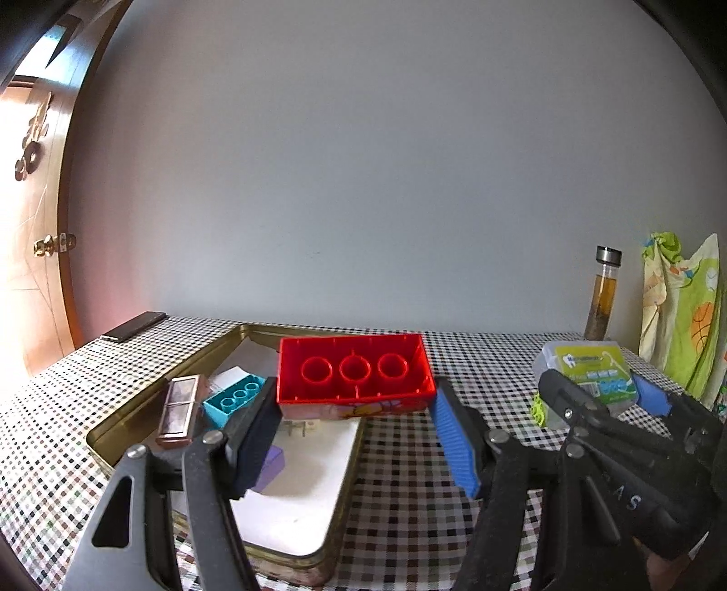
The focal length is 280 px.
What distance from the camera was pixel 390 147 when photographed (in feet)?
1.430

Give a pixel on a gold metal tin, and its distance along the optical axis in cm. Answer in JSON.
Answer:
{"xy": [136, 412], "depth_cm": 17.9}

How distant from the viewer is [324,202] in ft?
1.557

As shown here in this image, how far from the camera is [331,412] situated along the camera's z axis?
0.103 m

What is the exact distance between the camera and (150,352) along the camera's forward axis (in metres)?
0.361

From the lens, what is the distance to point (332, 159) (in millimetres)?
450

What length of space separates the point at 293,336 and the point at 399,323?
9.08 inches

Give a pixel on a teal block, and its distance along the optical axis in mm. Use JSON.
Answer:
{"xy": [232, 400], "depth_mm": 210}

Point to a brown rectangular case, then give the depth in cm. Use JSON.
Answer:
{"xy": [180, 412], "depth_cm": 19.2}

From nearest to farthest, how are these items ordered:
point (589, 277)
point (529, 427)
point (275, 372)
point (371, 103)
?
point (529, 427), point (275, 372), point (371, 103), point (589, 277)

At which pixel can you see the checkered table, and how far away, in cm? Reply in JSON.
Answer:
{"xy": [409, 491], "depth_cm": 17.8}

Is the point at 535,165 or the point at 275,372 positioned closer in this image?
the point at 275,372

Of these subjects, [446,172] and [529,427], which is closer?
[529,427]

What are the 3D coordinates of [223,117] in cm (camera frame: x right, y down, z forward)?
(-27.8, -40.6, 43.1)

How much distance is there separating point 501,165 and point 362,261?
333 mm

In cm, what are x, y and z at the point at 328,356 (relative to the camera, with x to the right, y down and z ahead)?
(-1.1, 1.9, 11.5)

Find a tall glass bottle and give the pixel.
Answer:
(602, 296)

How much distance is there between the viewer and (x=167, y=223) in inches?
19.79

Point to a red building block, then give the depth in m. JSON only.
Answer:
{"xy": [355, 375], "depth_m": 0.113}

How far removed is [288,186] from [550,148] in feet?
1.796

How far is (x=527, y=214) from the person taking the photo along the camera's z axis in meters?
0.447

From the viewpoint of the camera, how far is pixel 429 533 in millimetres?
139

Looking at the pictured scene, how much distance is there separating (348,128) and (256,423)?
1.672 ft
